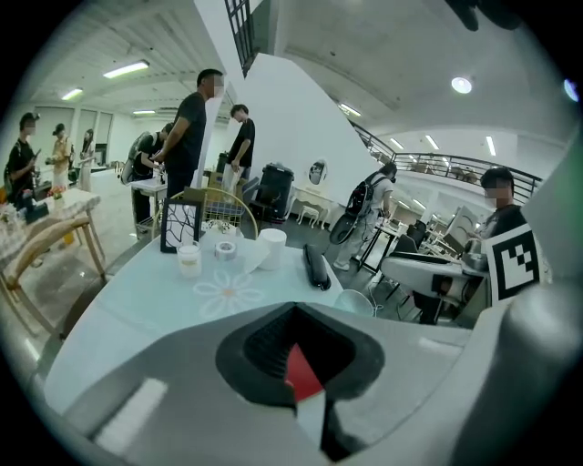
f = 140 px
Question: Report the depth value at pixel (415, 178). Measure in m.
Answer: I'd say 3.155 metres.

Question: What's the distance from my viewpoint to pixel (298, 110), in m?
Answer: Its depth is about 2.270 metres.

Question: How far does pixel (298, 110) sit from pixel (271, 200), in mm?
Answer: Somewhere around 2051 millimetres.

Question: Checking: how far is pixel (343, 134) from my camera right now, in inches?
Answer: Depth: 101.8 inches.

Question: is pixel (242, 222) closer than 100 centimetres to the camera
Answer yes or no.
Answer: No

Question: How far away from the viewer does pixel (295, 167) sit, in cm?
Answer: Pixel (295, 167) sits about 273.1 centimetres away.

